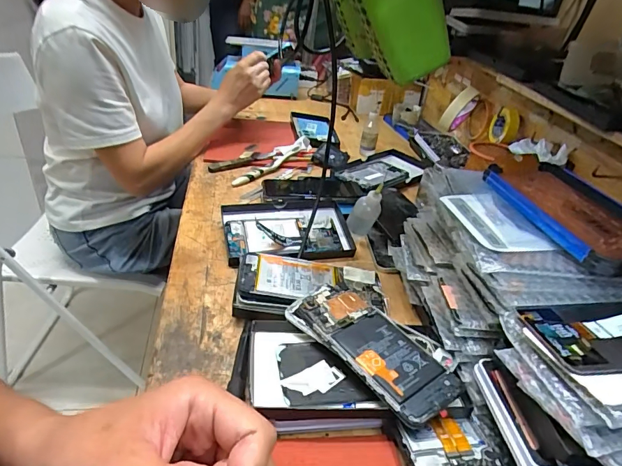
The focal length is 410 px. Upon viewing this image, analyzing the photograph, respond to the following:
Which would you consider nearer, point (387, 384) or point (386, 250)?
point (387, 384)

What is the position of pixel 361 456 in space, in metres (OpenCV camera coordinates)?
(0.041, 0.183, 0.342)

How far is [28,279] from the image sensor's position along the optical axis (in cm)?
81.0

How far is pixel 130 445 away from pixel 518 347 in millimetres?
277

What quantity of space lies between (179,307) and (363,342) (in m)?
0.21

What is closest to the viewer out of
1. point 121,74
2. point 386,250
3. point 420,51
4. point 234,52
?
point 420,51

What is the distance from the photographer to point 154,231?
0.85m

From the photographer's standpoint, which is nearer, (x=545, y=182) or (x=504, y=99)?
(x=545, y=182)

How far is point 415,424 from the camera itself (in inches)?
13.00

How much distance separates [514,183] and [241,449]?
376 millimetres

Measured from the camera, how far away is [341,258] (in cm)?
56.0

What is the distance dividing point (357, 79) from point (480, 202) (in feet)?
2.39

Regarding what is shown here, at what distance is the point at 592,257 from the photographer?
34.3 cm

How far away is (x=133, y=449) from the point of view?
0.577ft

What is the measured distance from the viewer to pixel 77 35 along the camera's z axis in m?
0.57

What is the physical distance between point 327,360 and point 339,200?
0.31m

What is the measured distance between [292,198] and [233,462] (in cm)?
46.7

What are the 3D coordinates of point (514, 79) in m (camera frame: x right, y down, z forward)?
(0.305, -0.231, 0.645)

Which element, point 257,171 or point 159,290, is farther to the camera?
point 159,290

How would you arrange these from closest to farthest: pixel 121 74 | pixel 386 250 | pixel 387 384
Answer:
pixel 387 384
pixel 386 250
pixel 121 74

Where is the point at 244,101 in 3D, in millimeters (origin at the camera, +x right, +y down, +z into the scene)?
(-128, -251, 785)

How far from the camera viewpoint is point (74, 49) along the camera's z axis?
0.58m

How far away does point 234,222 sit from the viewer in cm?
56.1
